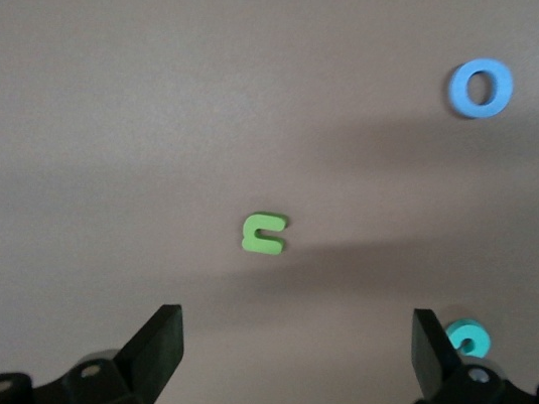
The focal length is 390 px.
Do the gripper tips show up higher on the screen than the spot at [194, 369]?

Yes

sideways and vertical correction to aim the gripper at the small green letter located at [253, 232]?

Left by 1.2 inches, up by 1.0 inches

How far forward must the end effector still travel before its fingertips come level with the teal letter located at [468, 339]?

2.8 inches

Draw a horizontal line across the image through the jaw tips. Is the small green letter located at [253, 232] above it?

Yes

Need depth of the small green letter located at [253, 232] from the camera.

9.2 inches

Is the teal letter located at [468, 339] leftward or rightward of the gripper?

Right

